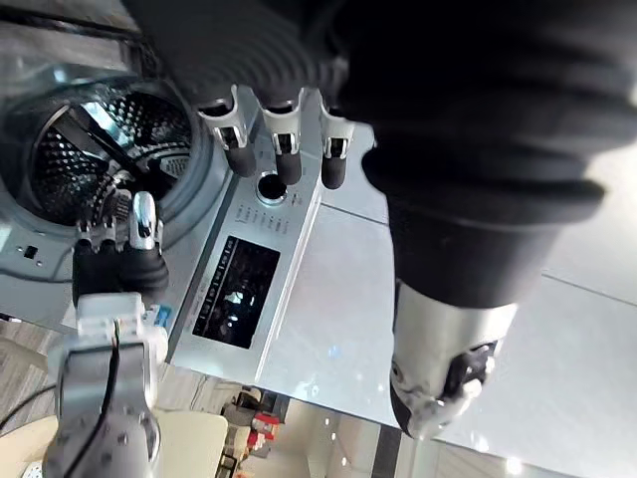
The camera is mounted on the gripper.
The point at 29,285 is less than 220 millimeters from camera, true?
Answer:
no
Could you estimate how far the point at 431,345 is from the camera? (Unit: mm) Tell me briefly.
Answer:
Depth: 93 millimeters.
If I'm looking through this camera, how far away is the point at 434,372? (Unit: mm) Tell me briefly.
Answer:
It's 100 millimeters away.
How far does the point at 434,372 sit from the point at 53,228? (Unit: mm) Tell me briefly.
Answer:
Around 558 millimeters, point to point.
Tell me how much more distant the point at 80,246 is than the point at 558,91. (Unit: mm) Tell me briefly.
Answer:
The point at 80,246 sits 294 millimeters further back.
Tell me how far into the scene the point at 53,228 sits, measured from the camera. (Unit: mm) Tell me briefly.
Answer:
The point at 53,228 sits about 442 millimeters away.
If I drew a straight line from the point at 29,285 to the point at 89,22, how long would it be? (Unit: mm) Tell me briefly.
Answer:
It comes to 432 millimeters.
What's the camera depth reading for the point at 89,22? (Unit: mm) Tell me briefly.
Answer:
490 millimeters or so.
